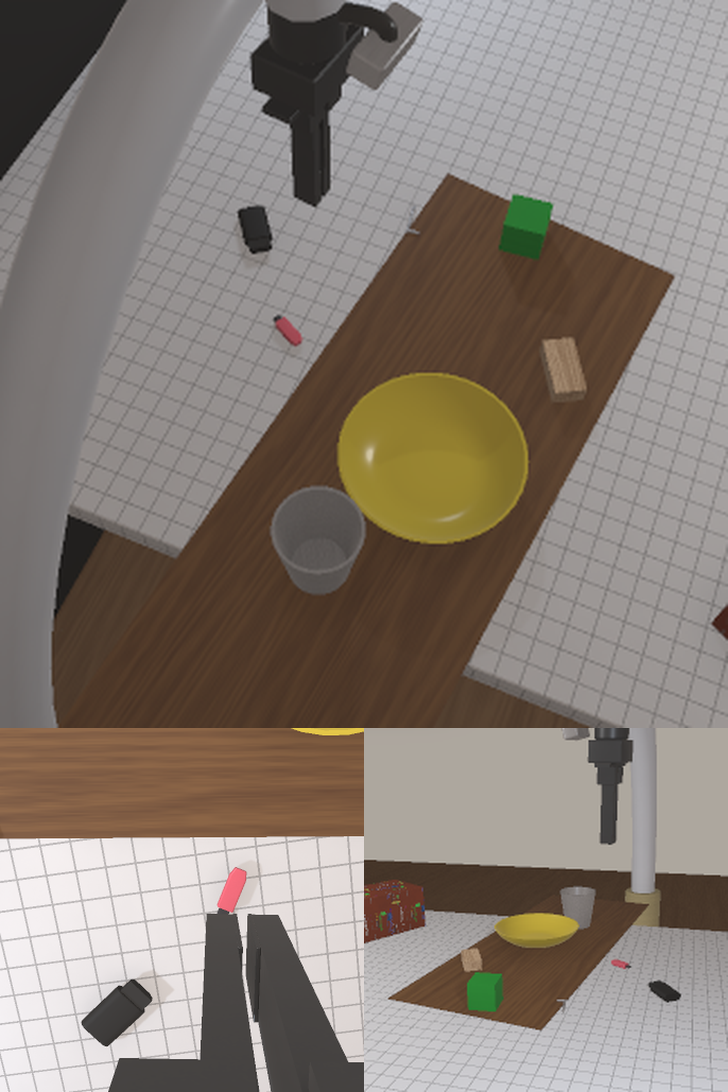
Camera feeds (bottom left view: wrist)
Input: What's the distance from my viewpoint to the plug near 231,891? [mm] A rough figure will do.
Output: Estimated at 378 mm.
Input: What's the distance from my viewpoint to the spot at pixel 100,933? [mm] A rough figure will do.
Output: Estimated at 398 mm.
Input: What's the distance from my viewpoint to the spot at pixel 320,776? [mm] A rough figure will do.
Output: Estimated at 364 mm.
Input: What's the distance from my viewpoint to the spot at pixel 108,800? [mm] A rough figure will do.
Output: Estimated at 375 mm.
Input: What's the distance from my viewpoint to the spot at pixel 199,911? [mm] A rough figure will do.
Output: Estimated at 391 mm.
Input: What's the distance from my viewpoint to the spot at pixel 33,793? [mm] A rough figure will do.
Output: Estimated at 376 mm.
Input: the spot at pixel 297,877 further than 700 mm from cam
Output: nope
